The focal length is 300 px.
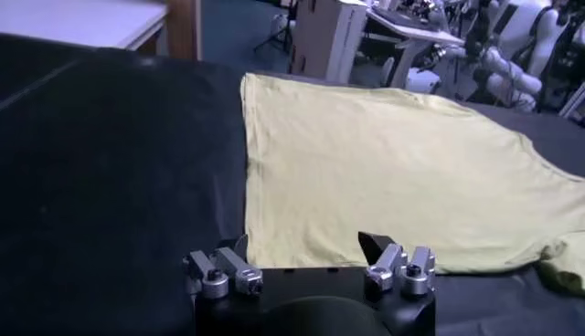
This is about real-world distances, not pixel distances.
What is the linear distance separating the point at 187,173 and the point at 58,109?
232 mm

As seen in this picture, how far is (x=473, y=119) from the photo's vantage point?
26.71 inches

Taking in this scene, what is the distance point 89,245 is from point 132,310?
8.2 cm

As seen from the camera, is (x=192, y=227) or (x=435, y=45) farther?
(x=435, y=45)

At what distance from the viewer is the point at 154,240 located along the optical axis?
29.0 centimetres

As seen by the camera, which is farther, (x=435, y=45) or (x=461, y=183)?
(x=435, y=45)

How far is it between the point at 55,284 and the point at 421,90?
316.9cm

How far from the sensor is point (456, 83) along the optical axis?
12.151 ft

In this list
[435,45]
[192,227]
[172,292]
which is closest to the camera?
[172,292]

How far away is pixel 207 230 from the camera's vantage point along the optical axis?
1.019 feet

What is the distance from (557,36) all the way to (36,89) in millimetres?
2268

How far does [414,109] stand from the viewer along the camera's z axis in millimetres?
651

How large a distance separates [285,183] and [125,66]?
1.389 feet

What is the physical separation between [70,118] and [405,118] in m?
0.570

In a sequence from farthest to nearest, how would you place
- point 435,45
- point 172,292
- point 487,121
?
point 435,45
point 487,121
point 172,292

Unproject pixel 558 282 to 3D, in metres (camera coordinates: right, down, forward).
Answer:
(0.301, 0.128, 0.337)

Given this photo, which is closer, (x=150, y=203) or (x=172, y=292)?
(x=172, y=292)

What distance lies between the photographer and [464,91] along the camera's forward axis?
351.5 cm

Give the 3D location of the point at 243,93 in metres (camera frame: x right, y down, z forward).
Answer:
(-0.093, -0.143, 0.570)

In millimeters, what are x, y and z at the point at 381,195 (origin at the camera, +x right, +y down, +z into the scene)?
(118, 36, 400)

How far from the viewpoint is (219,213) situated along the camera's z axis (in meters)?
0.332

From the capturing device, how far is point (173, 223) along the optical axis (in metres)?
0.310

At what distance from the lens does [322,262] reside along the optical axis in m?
0.295
